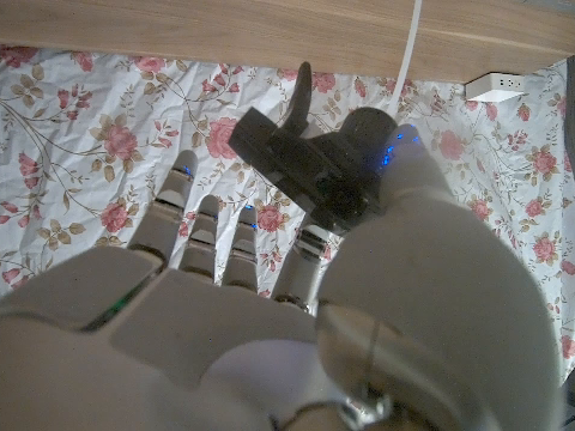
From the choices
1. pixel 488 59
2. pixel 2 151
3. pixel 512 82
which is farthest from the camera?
pixel 512 82

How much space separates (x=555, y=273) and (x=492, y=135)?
0.43 metres

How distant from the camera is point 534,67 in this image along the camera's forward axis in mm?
773

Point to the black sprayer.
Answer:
(298, 162)

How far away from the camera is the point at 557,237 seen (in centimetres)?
84.9

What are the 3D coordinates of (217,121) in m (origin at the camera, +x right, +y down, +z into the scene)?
(-0.143, -0.175, 0.542)

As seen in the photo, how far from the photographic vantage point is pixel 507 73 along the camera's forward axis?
78.3cm

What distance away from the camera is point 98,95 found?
468 mm

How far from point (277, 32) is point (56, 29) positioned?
34.3 cm

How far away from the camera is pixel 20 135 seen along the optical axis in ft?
1.41

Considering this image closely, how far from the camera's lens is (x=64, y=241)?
447 mm

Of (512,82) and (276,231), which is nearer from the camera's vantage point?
(276,231)

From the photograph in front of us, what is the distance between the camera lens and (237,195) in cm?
55.8

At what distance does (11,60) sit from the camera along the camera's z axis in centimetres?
42.9

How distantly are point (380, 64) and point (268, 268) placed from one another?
498 mm

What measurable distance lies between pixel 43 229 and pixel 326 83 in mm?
626

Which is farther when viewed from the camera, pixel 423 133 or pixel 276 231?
pixel 423 133

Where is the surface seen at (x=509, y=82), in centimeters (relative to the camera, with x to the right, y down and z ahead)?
(61.5, -34.1, 78.9)
